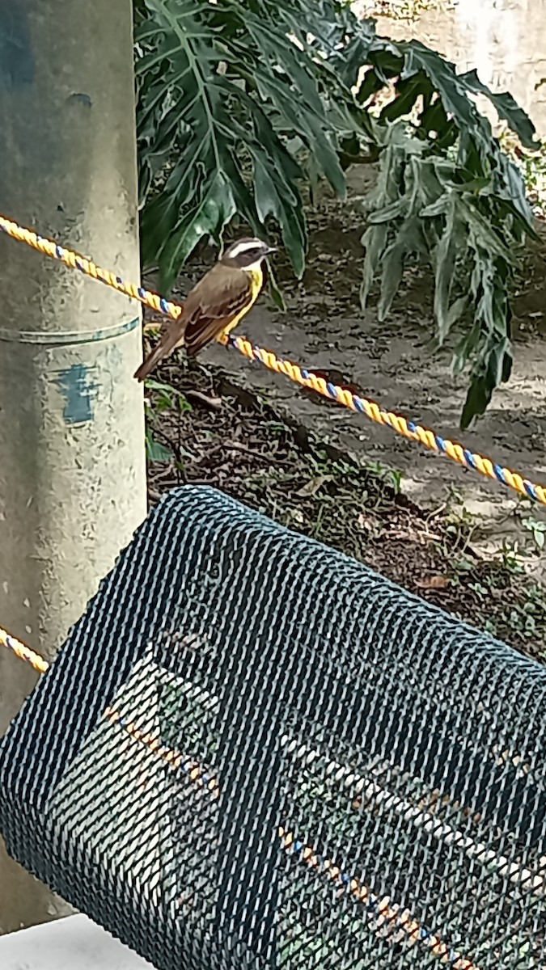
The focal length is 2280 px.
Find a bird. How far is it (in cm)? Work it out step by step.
Pixel: (215, 301)
Edge pixels: (141, 380), (266, 242)
Span in the image = √((266 - 141)² + (380 - 242)²) = 186 px
True span ≈ 16.5 cm
Distance from the camera = focal length · true span / span in the image = 2280 · 16.5 / 186 = 202.3 cm
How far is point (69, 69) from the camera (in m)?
1.629
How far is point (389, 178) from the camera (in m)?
2.254
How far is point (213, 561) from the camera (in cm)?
136.3
